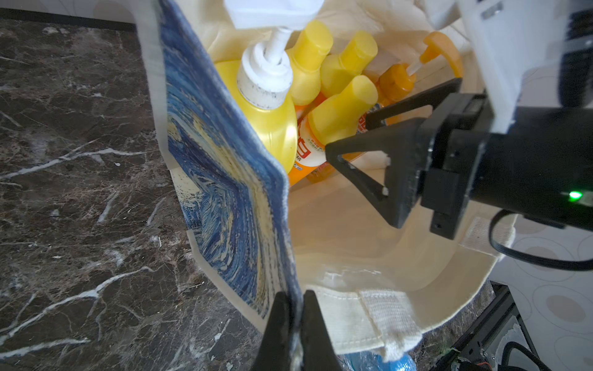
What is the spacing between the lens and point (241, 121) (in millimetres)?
72

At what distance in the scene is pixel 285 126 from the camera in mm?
160

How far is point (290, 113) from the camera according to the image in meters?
0.163

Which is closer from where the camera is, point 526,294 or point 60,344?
point 60,344

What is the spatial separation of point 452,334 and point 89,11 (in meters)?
0.908

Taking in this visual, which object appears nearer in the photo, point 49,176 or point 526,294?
point 49,176

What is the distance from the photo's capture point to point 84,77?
305 millimetres

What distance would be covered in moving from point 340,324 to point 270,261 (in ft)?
0.183

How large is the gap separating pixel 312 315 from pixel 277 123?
11.9 centimetres

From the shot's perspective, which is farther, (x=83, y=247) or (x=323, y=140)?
(x=83, y=247)

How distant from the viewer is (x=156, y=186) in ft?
0.998

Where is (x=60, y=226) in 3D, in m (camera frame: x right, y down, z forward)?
(-0.285, 0.047, 0.252)

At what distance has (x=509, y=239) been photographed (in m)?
0.196

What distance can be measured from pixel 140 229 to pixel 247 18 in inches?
11.87

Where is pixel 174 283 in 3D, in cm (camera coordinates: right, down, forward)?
(-16.2, 12.5, 28.2)

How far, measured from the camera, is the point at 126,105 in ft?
1.041

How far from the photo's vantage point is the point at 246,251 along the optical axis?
5.26 inches
